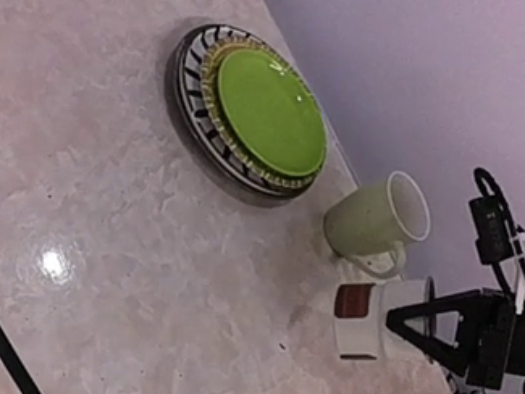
Input: 77 mm of clearance, enough for the mug at pixel (x=382, y=217)?
Output: No.
Input: How far is the lime-green plate at pixel (x=270, y=104) from me, looking through this camera? A rough figure will do.
Output: Approximately 585 mm.
Input: Please report the distance between the lens and the mug at pixel (x=382, y=217). A rough figure will do.
Output: Approximately 598 mm.
